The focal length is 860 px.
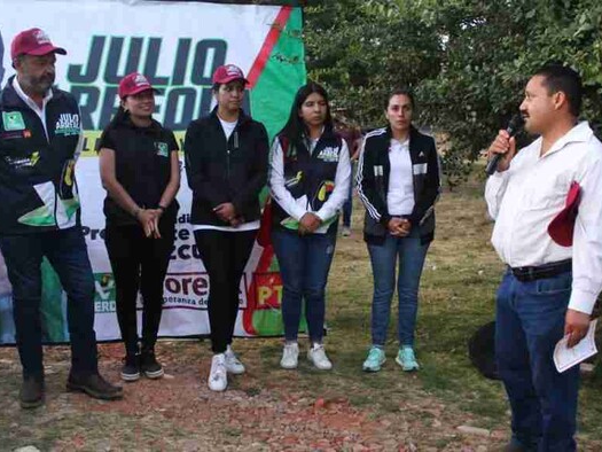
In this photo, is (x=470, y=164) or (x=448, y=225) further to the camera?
(x=448, y=225)

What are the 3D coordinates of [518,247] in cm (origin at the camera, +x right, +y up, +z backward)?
(93, -9, -364)

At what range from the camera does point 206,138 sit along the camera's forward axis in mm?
5267

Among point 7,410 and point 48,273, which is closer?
point 7,410

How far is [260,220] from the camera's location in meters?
5.80

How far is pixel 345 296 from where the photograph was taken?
807 centimetres

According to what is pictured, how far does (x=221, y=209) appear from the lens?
17.0 feet

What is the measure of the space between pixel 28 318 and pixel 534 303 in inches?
111

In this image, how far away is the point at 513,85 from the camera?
503 cm

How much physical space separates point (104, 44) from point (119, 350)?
215cm

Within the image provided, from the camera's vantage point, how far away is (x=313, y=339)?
18.9 feet

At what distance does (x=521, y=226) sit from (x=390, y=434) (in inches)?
62.1

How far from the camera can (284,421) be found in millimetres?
4809

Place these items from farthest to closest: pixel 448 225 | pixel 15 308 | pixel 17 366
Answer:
pixel 448 225 > pixel 17 366 > pixel 15 308

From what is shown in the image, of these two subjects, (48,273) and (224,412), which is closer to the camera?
(224,412)

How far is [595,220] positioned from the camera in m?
3.39

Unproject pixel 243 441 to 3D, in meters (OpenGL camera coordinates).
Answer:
(-0.30, -1.13, -4.52)

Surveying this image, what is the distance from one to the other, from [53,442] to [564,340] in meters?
2.62

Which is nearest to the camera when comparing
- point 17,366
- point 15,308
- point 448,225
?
point 15,308

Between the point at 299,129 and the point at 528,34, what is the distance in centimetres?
152

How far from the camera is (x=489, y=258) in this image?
10117 mm

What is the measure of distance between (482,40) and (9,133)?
290 cm

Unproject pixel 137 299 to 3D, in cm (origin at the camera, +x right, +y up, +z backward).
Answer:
(-106, -48, -558)
